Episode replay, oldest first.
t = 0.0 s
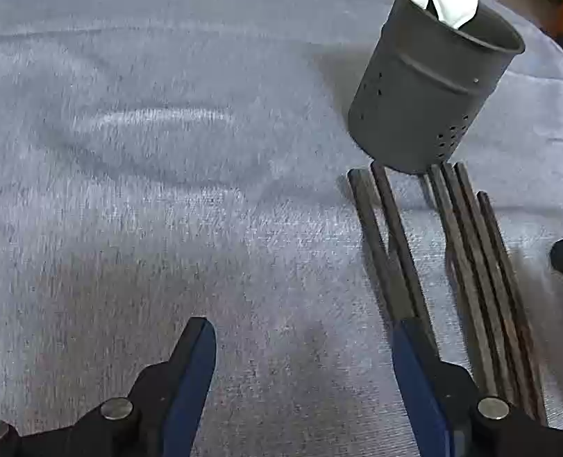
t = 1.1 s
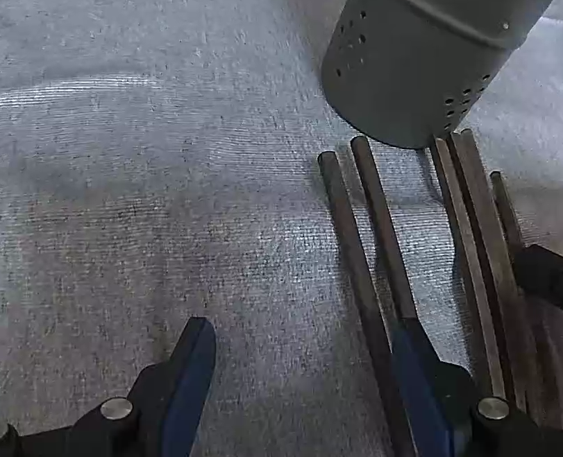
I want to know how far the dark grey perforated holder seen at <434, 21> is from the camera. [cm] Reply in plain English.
Looks like 13.0 centimetres.
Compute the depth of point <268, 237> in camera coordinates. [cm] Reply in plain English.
It's about 15.3 centimetres away.
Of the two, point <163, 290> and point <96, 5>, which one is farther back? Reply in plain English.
Point <96, 5> is the more distant one.
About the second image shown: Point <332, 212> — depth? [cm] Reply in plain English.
I'd say 16.4 centimetres.
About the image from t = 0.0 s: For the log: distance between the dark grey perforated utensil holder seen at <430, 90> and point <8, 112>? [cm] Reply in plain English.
About 24.7 centimetres apart.
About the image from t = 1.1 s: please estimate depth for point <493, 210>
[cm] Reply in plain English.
I'd say 17.0 centimetres.
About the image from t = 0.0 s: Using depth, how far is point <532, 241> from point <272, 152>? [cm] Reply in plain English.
Estimated: 18.0 centimetres.
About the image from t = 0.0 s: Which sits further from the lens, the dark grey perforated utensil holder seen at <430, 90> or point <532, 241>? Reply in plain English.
Point <532, 241> is further away.
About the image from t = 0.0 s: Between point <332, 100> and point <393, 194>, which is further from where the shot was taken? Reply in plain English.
It's point <332, 100>.
